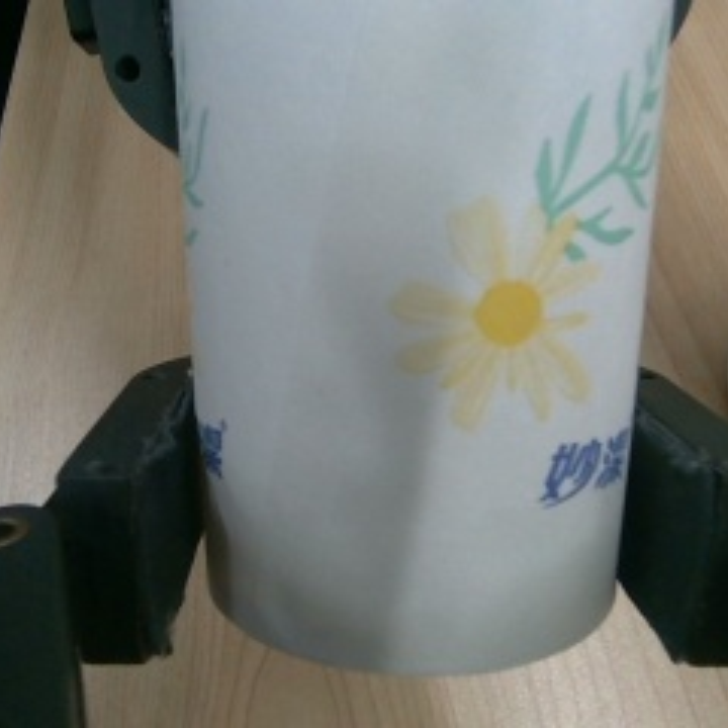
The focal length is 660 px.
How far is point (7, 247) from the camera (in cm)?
22.6
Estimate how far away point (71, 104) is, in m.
0.262
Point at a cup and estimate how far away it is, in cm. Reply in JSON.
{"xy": [420, 138], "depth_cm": 5.7}
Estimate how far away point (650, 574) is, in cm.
7.8
